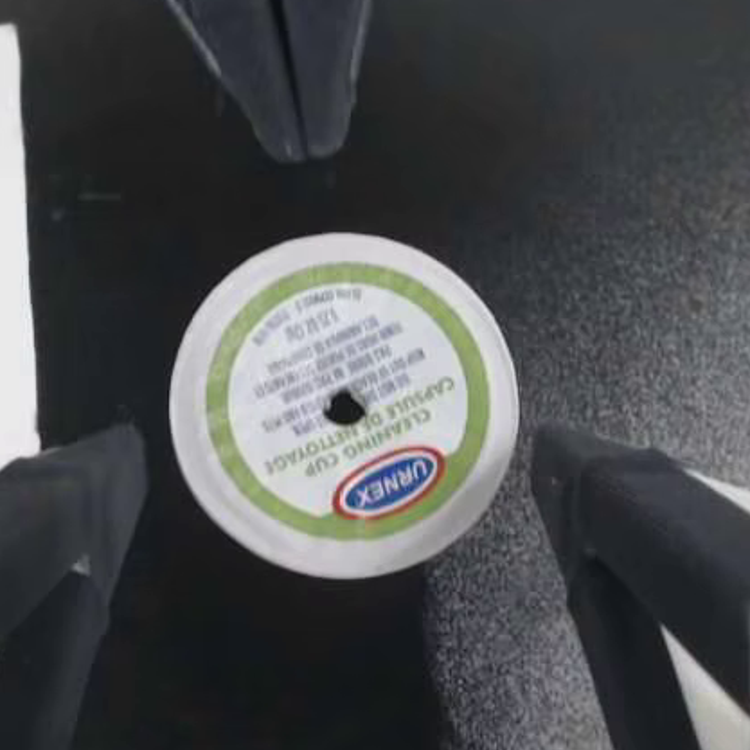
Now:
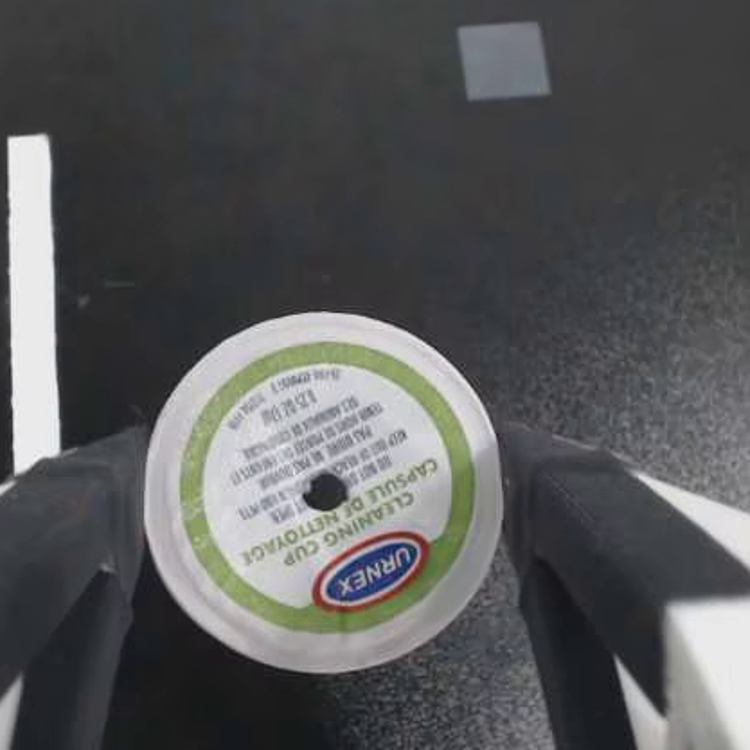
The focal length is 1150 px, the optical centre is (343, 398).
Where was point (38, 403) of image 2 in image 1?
[11, 332]
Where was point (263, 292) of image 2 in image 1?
[262, 202]
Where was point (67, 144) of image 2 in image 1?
[37, 35]
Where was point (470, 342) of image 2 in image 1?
[497, 257]
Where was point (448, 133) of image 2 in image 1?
[470, 19]
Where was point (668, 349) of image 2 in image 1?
[719, 262]
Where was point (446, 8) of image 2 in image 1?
out of view
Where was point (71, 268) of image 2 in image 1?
[44, 179]
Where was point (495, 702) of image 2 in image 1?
[529, 659]
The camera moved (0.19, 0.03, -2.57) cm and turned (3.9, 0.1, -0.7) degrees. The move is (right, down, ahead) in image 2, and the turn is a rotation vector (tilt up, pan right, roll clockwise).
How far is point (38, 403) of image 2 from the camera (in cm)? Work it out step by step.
Same point in image 1: (11, 332)
Lens distortion: small
Corrected for the turn = (11, 332) rotated by (-3.9, -0.1, 0.7) degrees = (10, 406)
Shift in x = 10 − 38 = -28 px
Pixels from centre = 10 − 343 = -333 px
Depth = (focal length × move right − pixels from centre × move ahead) / shift = (1150 × 0.19 − (-333) × (-2.57)) / (-28) = (218.5 − 855.81) / (-28) = -637.31 / (-28) = 22.8 cm
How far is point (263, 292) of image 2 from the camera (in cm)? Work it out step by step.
Same point in image 1: (262, 202)
Lens distortion: small
Corrected for the turn = (262, 202) rotated by (-3.9, -0.1, 0.7) degrees = (263, 281)
Shift in y = 281 − 292 = -11 px
Pixels from centre = 281 − 398 = -117 px
Depth = (focal length × move down − pixels from centre × move ahead) / shift = (1150 × 0.03 − (-117) × (-2.57)) / (-11) = (34.5 − 300.69) / (-11) = -266.19 / (-11) = 24.2 cm
